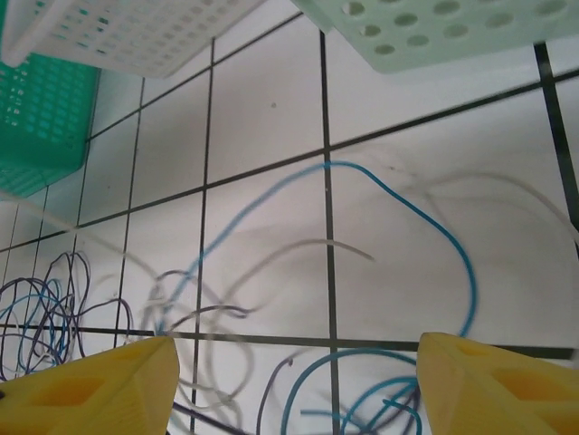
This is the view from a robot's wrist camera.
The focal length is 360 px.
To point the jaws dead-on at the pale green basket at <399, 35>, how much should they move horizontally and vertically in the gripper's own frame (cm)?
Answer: right: 4.3 / up: 7.5
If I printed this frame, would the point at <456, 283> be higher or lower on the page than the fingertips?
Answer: higher
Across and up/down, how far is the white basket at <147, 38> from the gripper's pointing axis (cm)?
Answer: left: 10.3 / up: 7.6
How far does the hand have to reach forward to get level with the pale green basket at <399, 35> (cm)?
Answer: 9.7
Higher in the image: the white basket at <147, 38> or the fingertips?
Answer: the white basket at <147, 38>
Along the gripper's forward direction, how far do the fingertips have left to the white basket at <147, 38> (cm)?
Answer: 21.5
